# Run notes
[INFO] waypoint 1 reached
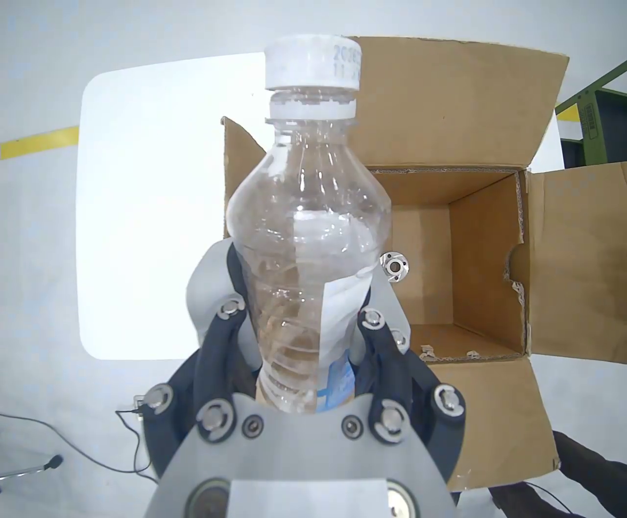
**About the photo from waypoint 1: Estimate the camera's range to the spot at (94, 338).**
43.9 cm

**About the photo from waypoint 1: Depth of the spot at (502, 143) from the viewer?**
25.9 cm

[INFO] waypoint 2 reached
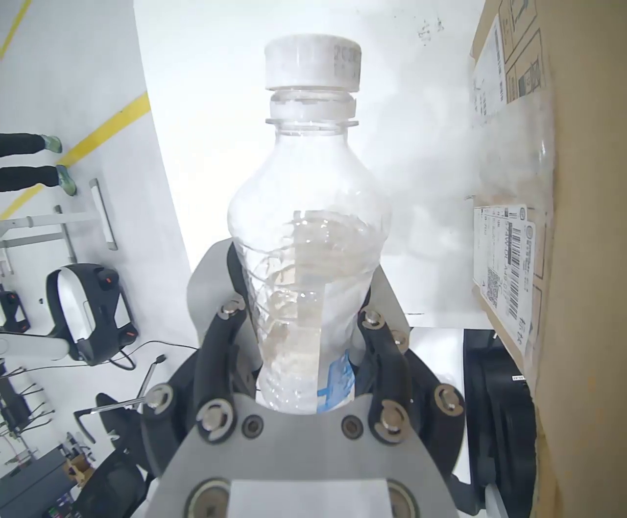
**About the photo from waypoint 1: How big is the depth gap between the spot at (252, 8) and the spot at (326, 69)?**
99.8 cm

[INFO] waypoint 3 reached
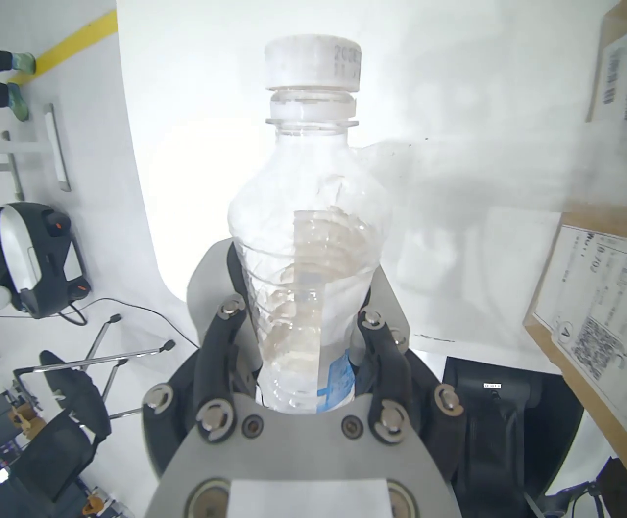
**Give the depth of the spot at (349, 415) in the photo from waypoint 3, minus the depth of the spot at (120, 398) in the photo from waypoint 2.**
-203.8 cm

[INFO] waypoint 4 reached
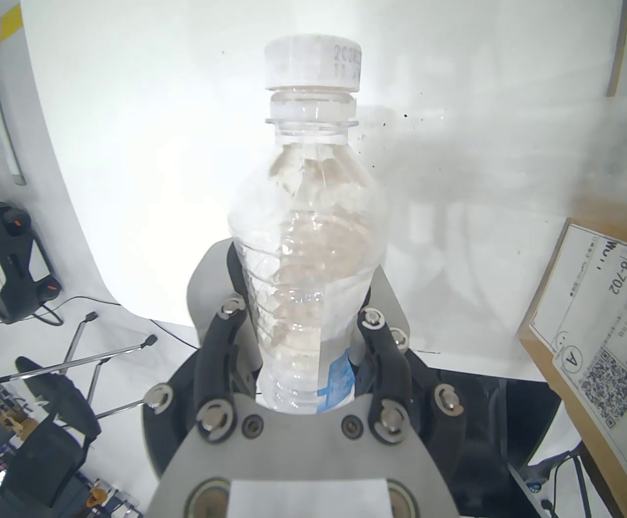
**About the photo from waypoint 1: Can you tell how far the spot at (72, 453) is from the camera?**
101.4 cm

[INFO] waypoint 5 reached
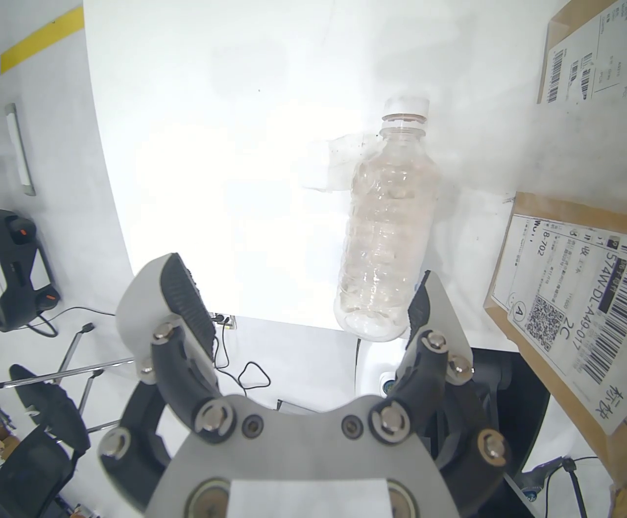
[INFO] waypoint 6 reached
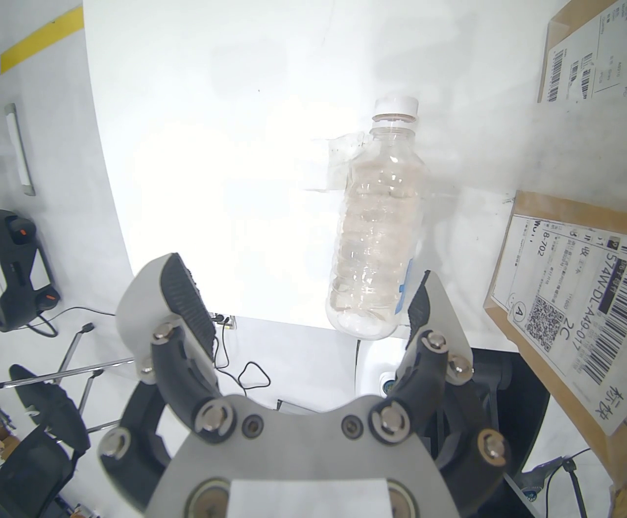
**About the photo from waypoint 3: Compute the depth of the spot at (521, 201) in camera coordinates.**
17.0 cm

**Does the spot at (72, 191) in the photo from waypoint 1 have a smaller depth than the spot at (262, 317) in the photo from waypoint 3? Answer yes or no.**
no

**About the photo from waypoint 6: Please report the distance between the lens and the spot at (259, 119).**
21.3 cm

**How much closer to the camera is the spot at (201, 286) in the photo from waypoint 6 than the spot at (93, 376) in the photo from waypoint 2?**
193.7 cm

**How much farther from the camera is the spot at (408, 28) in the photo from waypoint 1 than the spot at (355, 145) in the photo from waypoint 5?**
86.9 cm

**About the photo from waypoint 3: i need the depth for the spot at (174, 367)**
144.6 cm

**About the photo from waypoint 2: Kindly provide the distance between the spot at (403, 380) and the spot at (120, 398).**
298.9 cm

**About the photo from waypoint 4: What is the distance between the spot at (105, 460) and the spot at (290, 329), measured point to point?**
401.9 cm

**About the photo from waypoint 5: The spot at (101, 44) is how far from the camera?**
22.5 cm

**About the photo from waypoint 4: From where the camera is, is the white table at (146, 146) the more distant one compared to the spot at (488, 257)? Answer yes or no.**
yes

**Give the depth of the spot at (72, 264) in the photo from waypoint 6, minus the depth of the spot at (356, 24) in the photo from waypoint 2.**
102.7 cm

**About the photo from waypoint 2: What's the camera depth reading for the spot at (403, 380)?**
7.0 cm

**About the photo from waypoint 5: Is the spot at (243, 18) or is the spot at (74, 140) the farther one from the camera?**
the spot at (74, 140)

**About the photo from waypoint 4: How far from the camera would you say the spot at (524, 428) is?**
53.8 cm

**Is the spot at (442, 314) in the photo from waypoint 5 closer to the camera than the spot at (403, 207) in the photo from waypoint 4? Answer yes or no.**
yes

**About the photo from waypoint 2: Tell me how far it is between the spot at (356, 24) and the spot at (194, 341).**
163.2 cm

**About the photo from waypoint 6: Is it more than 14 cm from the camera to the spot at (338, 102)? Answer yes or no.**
yes

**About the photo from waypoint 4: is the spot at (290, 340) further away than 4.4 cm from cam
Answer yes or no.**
yes

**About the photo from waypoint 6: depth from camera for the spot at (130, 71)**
22.8 cm

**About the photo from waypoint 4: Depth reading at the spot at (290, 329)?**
9.9 cm

